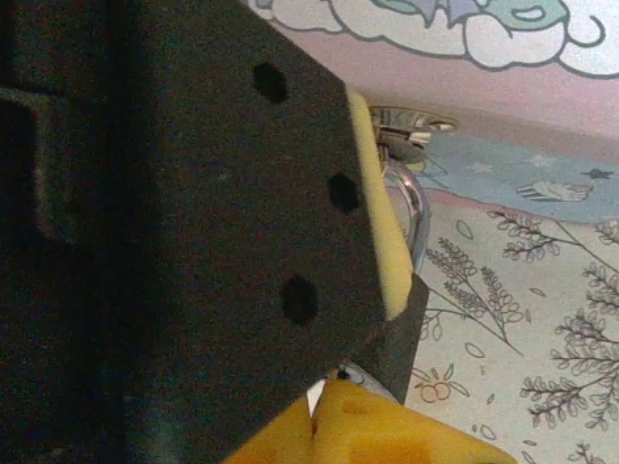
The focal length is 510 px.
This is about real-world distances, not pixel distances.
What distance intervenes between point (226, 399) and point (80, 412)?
1.3 centimetres

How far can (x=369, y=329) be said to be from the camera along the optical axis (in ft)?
0.22

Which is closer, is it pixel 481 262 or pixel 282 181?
pixel 282 181

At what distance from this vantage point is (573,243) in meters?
0.16

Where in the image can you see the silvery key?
[346, 375]

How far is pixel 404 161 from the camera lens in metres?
0.14

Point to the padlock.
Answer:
[421,207]

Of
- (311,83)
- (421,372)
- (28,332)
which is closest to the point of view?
(28,332)

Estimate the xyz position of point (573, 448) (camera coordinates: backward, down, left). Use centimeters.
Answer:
(-15.2, 6.4, -7.8)

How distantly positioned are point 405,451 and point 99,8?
6.8cm

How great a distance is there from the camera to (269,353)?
5.5 centimetres

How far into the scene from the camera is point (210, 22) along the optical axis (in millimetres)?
59

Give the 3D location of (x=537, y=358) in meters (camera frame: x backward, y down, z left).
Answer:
(-0.156, 0.038, -0.069)

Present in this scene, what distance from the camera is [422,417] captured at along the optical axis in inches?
3.04

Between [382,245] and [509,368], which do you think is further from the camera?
[509,368]

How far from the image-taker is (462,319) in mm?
157

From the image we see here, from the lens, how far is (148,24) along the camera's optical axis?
54 millimetres

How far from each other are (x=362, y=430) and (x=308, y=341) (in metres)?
0.02
